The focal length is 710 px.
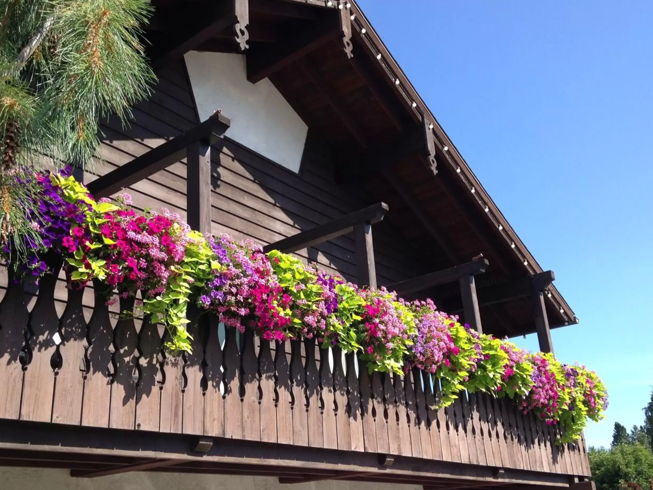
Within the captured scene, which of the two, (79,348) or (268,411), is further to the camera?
(268,411)

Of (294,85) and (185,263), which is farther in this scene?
(294,85)

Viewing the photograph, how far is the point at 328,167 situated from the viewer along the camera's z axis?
10829 mm

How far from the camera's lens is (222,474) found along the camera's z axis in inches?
284

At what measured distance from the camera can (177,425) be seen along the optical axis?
4.83 meters

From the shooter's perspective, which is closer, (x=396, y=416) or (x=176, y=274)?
(x=176, y=274)

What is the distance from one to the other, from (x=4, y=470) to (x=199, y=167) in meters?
2.83

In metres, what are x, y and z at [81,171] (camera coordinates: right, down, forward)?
(-2.40, -0.71, 6.90)

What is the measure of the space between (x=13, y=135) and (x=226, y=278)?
2.12 metres

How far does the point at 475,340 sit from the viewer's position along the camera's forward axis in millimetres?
8086

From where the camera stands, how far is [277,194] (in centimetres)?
949

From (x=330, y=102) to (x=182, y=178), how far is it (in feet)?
9.46

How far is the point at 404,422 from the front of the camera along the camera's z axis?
23.1 ft

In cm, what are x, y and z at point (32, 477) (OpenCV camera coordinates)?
(-237, 187, 566)

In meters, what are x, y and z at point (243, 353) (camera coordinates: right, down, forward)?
(-0.64, 0.84, 5.48)

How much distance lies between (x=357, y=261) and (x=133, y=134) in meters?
2.78

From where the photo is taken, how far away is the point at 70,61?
3.62m

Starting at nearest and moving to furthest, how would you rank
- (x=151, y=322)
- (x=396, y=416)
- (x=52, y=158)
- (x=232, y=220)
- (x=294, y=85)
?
(x=52, y=158)
(x=151, y=322)
(x=396, y=416)
(x=232, y=220)
(x=294, y=85)

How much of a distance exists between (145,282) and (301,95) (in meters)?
6.12

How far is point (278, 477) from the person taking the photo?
7987mm

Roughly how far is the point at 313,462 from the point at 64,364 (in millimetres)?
2547

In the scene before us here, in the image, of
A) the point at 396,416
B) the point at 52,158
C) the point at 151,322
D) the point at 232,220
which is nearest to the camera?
the point at 52,158

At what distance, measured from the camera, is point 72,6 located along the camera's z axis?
12.1 ft
